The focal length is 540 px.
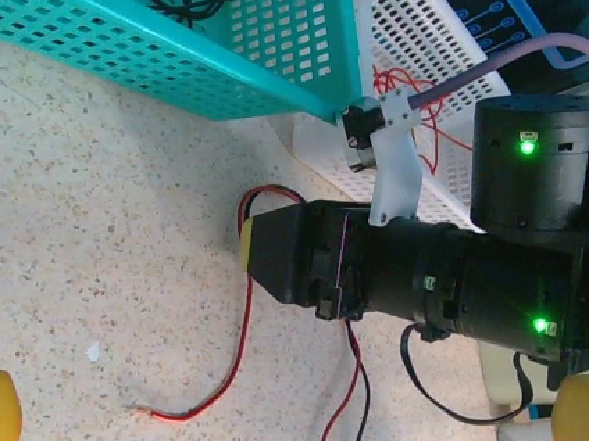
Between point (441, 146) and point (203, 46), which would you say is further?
point (441, 146)

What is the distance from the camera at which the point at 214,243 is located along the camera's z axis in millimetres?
372

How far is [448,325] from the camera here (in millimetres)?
282

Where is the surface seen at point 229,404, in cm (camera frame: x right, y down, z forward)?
(-4.1, 11.7, 34.7)

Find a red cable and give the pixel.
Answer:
(241, 347)

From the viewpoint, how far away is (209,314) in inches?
13.90

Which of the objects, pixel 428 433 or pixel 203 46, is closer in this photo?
pixel 203 46

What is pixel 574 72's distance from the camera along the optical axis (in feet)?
2.65

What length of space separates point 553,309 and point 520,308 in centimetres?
1.4

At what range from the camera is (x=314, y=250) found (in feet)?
0.98

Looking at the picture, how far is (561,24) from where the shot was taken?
71.4 cm

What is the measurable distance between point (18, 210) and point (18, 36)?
0.09 m

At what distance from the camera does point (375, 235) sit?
30.2 centimetres

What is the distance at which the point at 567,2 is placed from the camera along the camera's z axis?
2.223ft

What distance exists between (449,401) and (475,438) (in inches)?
2.54

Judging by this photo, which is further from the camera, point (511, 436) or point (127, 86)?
point (511, 436)

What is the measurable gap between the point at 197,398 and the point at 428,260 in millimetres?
162

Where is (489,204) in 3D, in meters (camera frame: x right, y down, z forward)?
(0.089, -0.007, 0.249)
